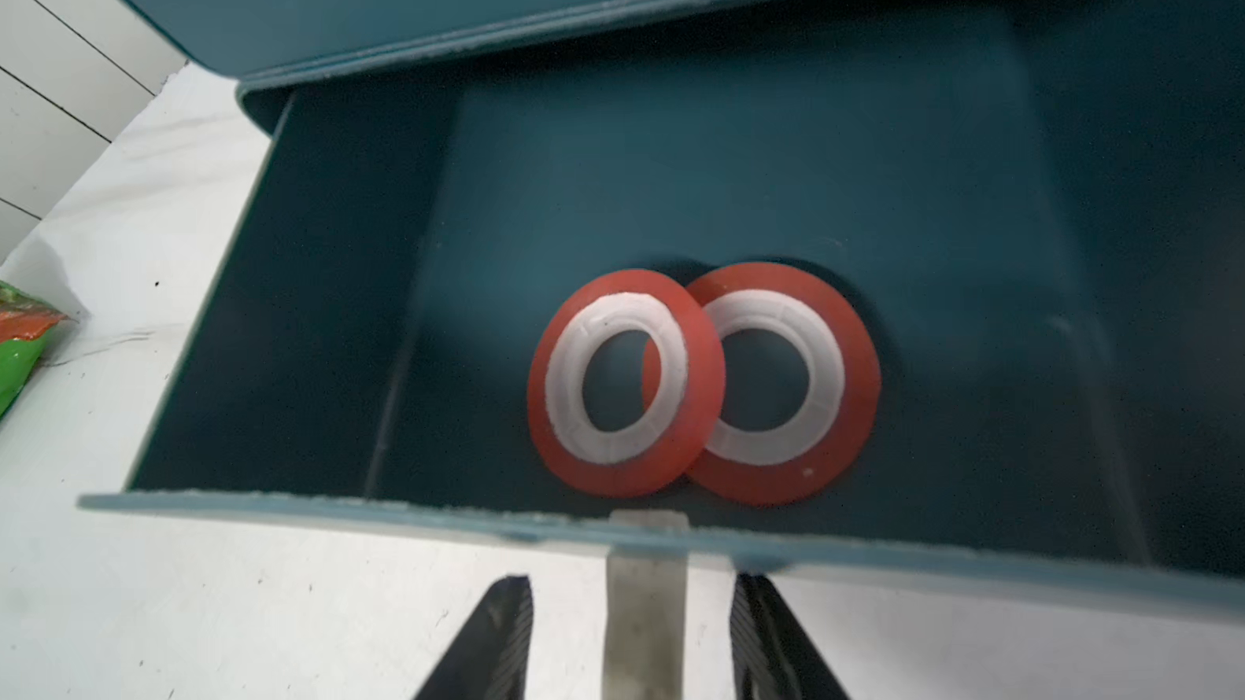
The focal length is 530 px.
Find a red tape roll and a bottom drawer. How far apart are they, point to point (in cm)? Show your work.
Red tape roll: at (626, 463), depth: about 12.2 cm
Bottom drawer: at (1036, 145), depth: about 12.1 cm
Difference in the image plane: about 11.6 cm
Depth difference = 12.2 - 12.1 = 0.1 cm
Total distance = sqrt(difference in the image plane^2 + depth difference^2) = sqrt(11.6^2 + 0.1^2) = 11.6 cm
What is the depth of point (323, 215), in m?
0.136
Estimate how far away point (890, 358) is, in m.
0.122
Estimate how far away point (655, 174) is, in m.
0.150
